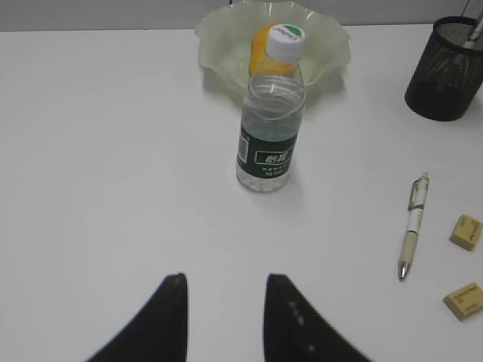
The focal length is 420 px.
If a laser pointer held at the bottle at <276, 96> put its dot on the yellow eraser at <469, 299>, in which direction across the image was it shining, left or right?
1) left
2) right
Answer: 2
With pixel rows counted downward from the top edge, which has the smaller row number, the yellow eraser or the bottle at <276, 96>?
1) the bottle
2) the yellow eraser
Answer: 1
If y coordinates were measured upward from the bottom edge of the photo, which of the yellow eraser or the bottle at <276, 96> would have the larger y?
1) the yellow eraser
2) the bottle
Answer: 2
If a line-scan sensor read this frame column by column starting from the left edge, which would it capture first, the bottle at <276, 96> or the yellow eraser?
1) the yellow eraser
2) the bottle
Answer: 2
